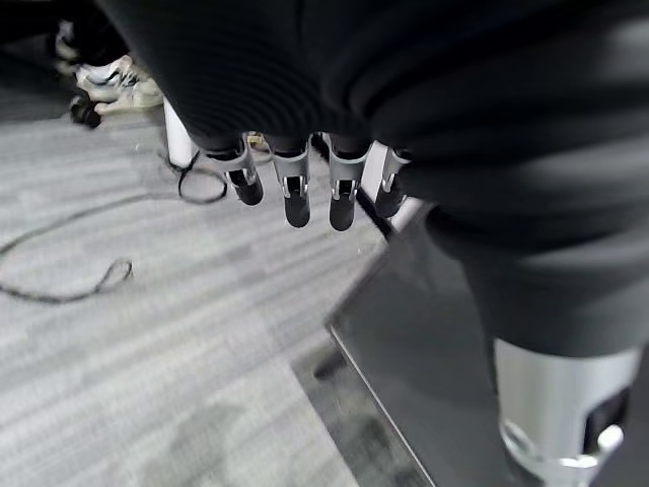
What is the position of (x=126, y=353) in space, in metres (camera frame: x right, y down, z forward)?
(-0.382, 0.169, 0.595)

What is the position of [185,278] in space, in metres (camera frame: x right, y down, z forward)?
(-0.320, 0.035, 0.696)

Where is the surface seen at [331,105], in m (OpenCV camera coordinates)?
(0.000, -0.036, 0.073)

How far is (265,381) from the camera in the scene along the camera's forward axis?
643mm

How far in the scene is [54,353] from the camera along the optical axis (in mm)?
560

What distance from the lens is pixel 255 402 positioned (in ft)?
2.035

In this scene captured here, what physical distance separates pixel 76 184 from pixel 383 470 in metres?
0.914

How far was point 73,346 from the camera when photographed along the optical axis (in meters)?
0.574

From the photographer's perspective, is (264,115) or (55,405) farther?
(55,405)

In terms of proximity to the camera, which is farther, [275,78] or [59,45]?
[59,45]

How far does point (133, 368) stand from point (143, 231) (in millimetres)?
303

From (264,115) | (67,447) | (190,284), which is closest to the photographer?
(264,115)

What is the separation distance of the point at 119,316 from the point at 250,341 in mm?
256

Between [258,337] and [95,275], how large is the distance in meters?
0.348

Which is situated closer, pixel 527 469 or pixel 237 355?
pixel 527 469

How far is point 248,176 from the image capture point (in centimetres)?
15.5

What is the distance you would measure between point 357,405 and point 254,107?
2.278 ft

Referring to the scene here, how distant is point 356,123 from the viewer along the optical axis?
0.081 meters

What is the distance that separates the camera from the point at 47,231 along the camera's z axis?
0.656m

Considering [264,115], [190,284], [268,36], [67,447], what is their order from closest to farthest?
[268,36], [264,115], [67,447], [190,284]

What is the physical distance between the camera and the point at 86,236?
67.7 centimetres

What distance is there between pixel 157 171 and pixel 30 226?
284 millimetres

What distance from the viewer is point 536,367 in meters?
0.075
